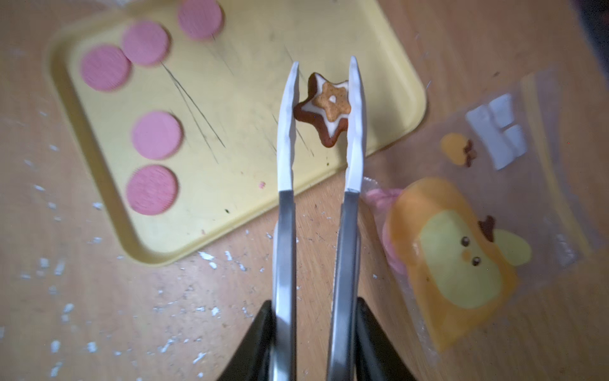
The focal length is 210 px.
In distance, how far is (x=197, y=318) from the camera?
0.188 m

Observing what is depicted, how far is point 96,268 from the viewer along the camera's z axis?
0.188 m

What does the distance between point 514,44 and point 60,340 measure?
52.2cm

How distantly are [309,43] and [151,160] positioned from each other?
0.189 m

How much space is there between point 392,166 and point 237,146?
0.153 meters

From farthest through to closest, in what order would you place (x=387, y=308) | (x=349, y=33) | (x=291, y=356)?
(x=349, y=33)
(x=387, y=308)
(x=291, y=356)

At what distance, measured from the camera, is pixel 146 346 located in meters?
0.184

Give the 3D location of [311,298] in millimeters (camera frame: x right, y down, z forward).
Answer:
(3, 94, 196)

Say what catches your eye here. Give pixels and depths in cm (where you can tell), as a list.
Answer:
- star cookie (327, 107)
- yellow tray (230, 99): 21.0 cm

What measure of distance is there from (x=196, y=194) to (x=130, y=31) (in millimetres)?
164

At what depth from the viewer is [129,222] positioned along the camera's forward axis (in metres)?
0.191

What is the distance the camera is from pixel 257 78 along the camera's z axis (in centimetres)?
21.4

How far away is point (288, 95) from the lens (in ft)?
0.405

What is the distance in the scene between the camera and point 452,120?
22.3 centimetres

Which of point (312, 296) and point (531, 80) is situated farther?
point (531, 80)

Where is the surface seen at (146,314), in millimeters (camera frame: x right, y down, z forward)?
(-142, 102, 186)

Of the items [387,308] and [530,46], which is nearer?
[387,308]

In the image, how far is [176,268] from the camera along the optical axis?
192 millimetres
